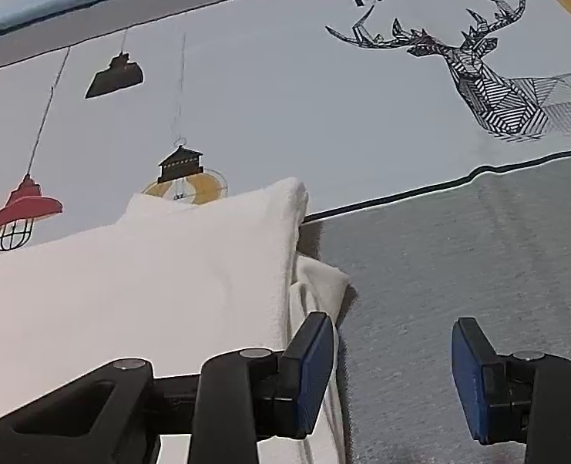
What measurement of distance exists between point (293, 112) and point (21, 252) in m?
0.226

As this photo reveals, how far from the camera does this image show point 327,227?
0.347m

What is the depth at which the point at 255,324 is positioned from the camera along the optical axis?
28.0cm

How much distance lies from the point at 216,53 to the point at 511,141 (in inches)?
10.87

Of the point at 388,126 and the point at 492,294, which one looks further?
the point at 388,126

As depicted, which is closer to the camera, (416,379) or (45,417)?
(45,417)

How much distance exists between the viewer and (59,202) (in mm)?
416

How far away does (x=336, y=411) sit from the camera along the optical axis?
267 millimetres

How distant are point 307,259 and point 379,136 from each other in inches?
4.91

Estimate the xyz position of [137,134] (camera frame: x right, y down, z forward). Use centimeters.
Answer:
(-12.0, -7.5, 44.8)

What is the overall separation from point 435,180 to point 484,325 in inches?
4.25

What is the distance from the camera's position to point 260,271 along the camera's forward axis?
31.2 cm

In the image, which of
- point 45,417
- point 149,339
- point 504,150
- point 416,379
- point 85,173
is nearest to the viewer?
point 45,417

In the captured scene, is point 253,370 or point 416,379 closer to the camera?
point 253,370

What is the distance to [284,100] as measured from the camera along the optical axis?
43.8cm

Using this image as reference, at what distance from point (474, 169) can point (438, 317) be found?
112 millimetres

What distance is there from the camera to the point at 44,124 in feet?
1.609

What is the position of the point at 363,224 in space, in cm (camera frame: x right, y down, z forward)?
(4.6, -0.4, 34.3)

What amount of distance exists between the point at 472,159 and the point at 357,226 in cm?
9.0

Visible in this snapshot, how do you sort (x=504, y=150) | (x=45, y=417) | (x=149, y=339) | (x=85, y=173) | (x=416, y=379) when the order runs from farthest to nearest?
(x=85, y=173), (x=504, y=150), (x=149, y=339), (x=416, y=379), (x=45, y=417)

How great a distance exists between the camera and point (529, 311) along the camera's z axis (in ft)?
0.923

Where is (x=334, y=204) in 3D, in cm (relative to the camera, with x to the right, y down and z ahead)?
(3.1, -1.7, 35.8)

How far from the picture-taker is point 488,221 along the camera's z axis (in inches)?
12.78
